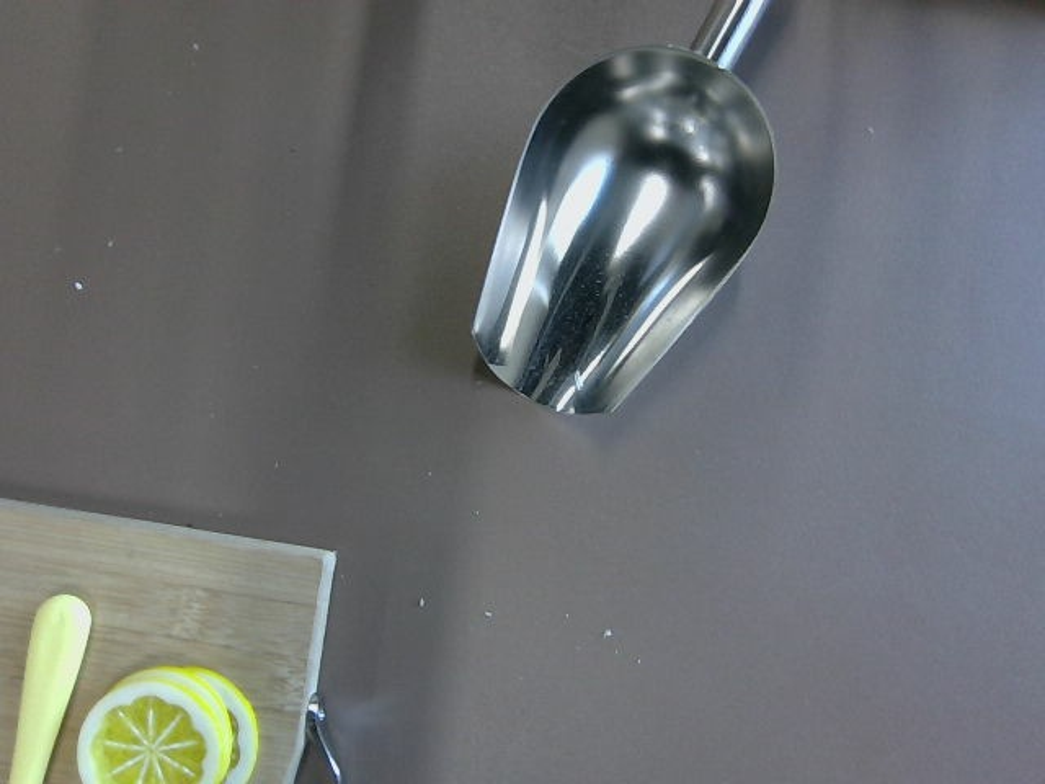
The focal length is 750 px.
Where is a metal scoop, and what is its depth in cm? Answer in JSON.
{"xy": [637, 208], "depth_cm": 30.4}
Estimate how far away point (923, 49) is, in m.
0.33
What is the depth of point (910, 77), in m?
0.33
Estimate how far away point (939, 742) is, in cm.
31.7
